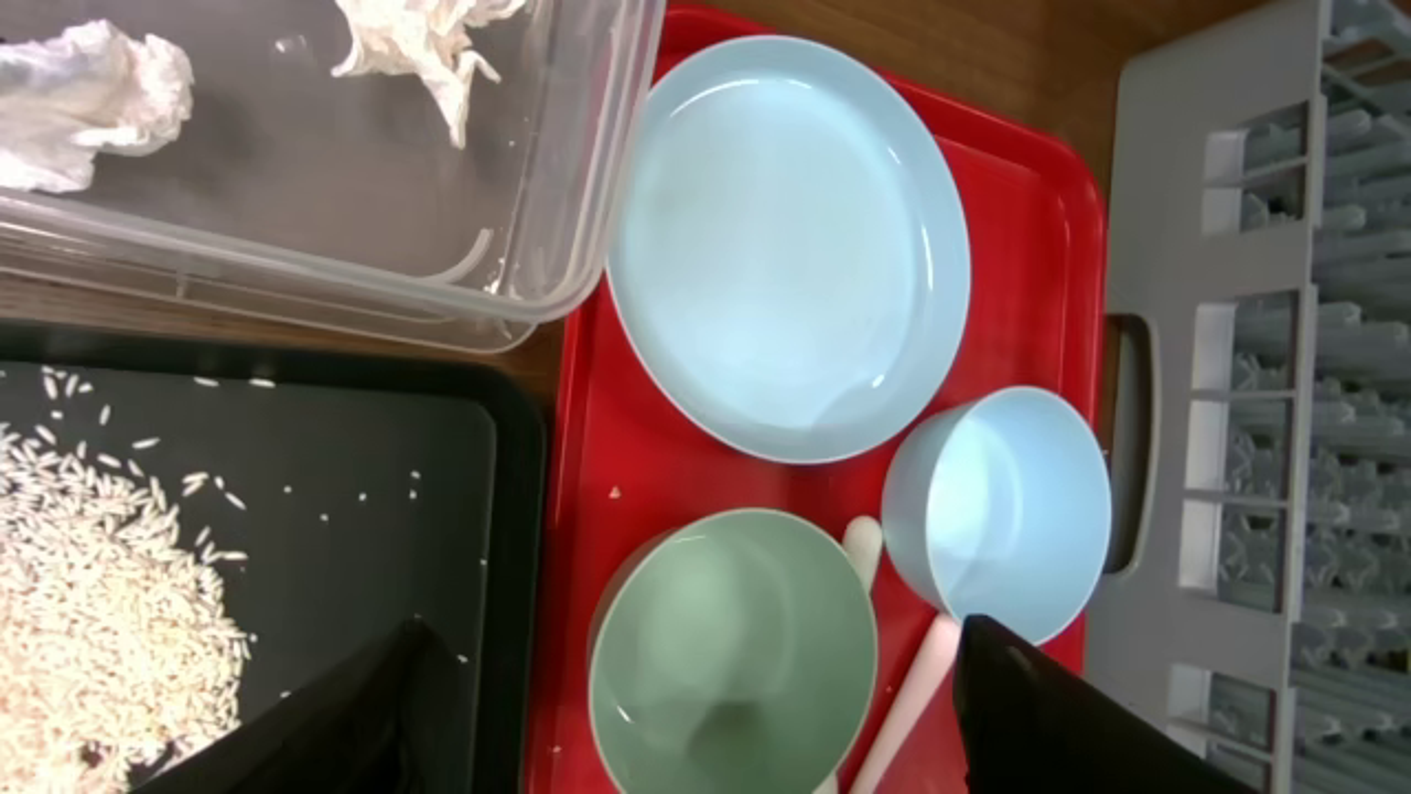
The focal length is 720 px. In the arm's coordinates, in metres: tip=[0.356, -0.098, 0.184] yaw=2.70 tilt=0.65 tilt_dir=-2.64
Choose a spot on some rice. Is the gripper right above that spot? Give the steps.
Rice: pixel (124, 649)
Going straight down, the gripper lands at: (494, 513)
Offset right in the image ≈ -0.112 m
Offset up in the image ≈ -0.039 m
Image right, in the arm's axes = (cos(yaw), sin(yaw)) = (cos(2.70), sin(2.70)) = (-0.904, 0.427)
Image up, in the arm's axes = (-sin(yaw), cos(yaw)) = (-0.427, -0.904)
Move = offset right * image right + offset up * image up = -0.112 * (-0.904, 0.427) + (-0.039) * (-0.427, -0.904) = (0.118, -0.013) m
New position = tip + move = (0.356, -0.098) + (0.118, -0.013) = (0.474, -0.111) m
Distance to move = sqrt(0.118^2 + (-0.013)^2) = 0.119 m
Lined up (within 0.02 m)? 0.119 >= 0.02, so no
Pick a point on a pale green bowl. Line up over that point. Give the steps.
Pale green bowl: pixel (733, 671)
Going straight down, the gripper lands at: (494, 513)
Offset right in the image ≈ 0.103 m
Offset up in the image ≈ -0.072 m
Image right, in the arm's axes = (cos(yaw), sin(yaw)) = (cos(2.70), sin(2.70)) = (-0.904, 0.427)
Image up, in the arm's axes = (-sin(yaw), cos(yaw)) = (-0.427, -0.904)
Move = offset right * image right + offset up * image up = 0.103 * (-0.904, 0.427) + (-0.072) * (-0.427, -0.904) = (-0.062, 0.109) m
New position = tip + move = (0.356, -0.098) + (-0.062, 0.109) = (0.294, 0.011) m
Distance to move = sqrt((-0.062)^2 + 0.109^2) = 0.125 m
Lined up before moving (within 0.02 m)? 0.125 >= 0.02, so no
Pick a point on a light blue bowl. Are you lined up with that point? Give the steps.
Light blue bowl: pixel (790, 254)
Going straight down, the gripper lands at: (494, 513)
Offset right in the image ≈ 0.128 m
Offset up in the image ≈ 0.113 m
Image right, in the arm's axes = (cos(yaw), sin(yaw)) = (cos(2.70), sin(2.70)) = (-0.904, 0.427)
Image up, in the arm's axes = (-sin(yaw), cos(yaw)) = (-0.427, -0.904)
Move = offset right * image right + offset up * image up = 0.128 * (-0.904, 0.427) + 0.113 * (-0.427, -0.904) = (-0.164, -0.047) m
New position = tip + move = (0.356, -0.098) + (-0.164, -0.047) = (0.192, -0.145) m
Distance to move = sqrt((-0.164)^2 + (-0.047)^2) = 0.171 m
Lined up (within 0.02 m)? 0.171 >= 0.02, so no
